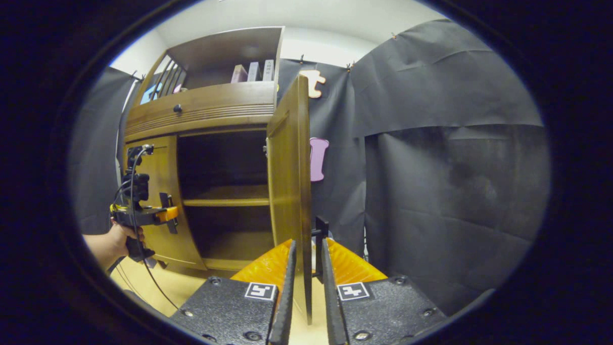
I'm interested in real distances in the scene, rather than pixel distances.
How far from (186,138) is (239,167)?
1.100ft

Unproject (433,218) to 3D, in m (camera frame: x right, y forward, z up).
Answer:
(0.515, 0.484, -0.208)

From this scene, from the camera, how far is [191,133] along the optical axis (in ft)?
1.143

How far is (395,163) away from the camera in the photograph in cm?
68.8

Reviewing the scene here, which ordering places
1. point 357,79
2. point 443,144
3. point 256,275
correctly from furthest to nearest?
point 357,79
point 443,144
point 256,275

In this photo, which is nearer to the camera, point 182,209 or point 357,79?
point 182,209

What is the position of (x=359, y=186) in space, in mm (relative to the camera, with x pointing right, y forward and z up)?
(380, 1125, -113)

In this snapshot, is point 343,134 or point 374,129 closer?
point 374,129

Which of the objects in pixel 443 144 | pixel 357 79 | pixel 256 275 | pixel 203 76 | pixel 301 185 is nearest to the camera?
pixel 256 275

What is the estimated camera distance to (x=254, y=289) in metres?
0.059

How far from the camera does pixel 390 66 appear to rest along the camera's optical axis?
60.8 centimetres

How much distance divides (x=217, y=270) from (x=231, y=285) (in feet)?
1.969

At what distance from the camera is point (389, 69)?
2.068 ft

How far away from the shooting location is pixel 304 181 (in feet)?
0.443

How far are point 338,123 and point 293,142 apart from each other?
1032 mm

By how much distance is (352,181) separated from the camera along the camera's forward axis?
1.120 m

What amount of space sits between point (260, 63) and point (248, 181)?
2.234 feet

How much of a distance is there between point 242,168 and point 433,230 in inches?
34.97

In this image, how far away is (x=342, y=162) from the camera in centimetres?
110.3

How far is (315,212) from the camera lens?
3.615 ft

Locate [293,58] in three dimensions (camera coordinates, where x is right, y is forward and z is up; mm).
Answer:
(-109, 1005, 1043)

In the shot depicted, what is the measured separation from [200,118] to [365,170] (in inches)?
41.86

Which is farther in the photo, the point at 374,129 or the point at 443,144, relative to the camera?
the point at 374,129
